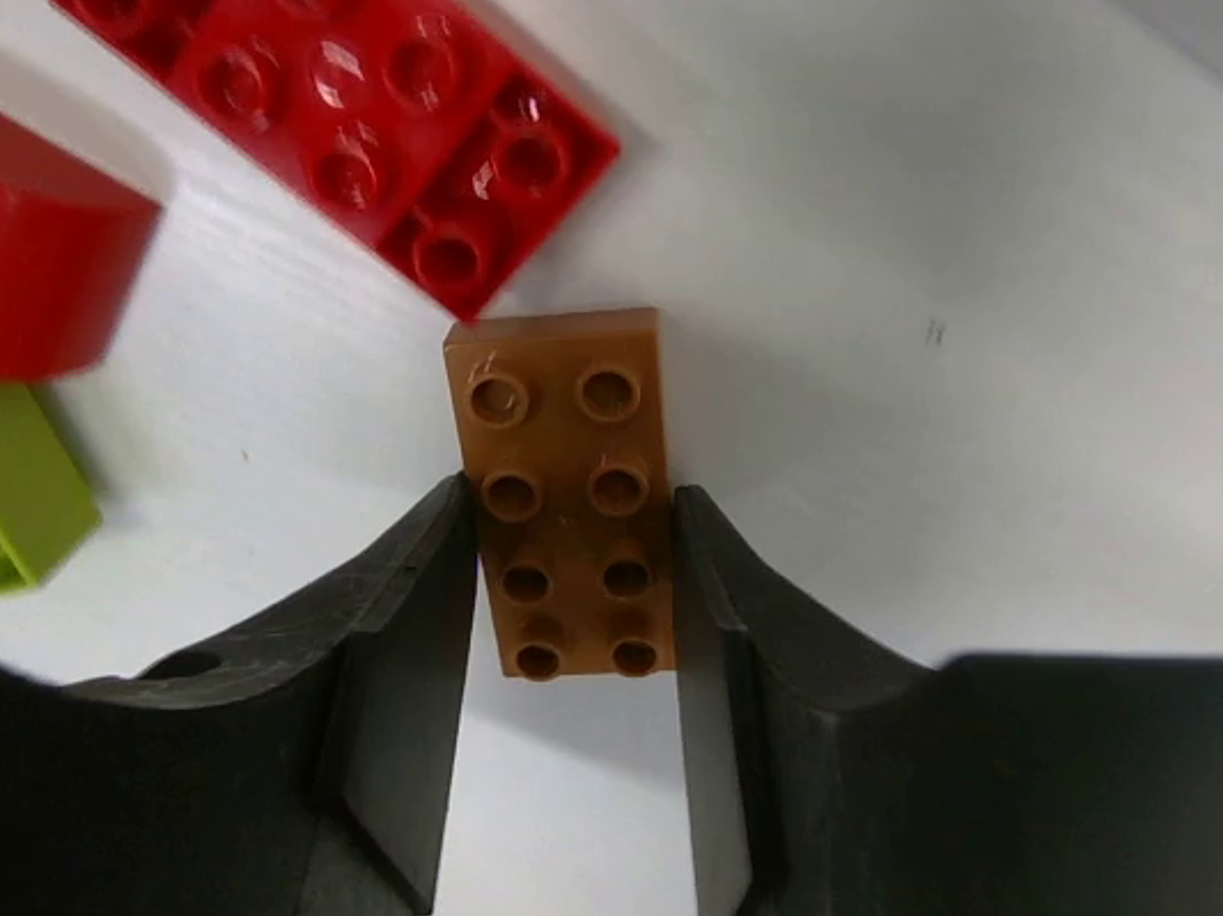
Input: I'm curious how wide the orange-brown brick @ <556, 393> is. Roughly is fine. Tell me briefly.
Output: Width-wise, the orange-brown brick @ <556, 393> comes in at 1in.
